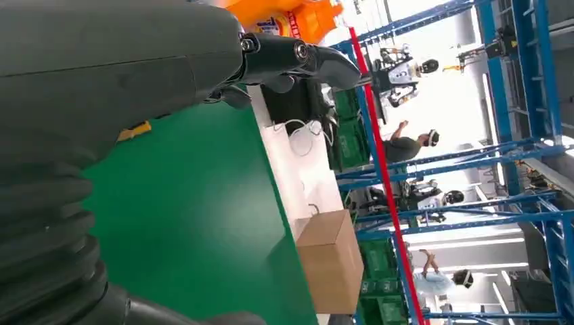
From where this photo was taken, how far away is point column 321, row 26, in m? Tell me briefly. The z-distance from the camera to point column 321, row 26 is 0.475 m.
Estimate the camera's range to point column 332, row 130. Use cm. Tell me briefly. Point column 332, row 130 sits 85.1 cm from the camera.
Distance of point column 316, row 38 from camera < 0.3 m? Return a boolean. false
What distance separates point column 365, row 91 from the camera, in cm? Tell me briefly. From where the picture was taken, point column 365, row 91 is about 225.7 cm away.
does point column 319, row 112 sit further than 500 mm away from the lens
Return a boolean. true
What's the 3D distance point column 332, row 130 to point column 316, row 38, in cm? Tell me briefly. Straight-line distance, point column 332, row 130 to point column 316, row 38: 39.0 cm.
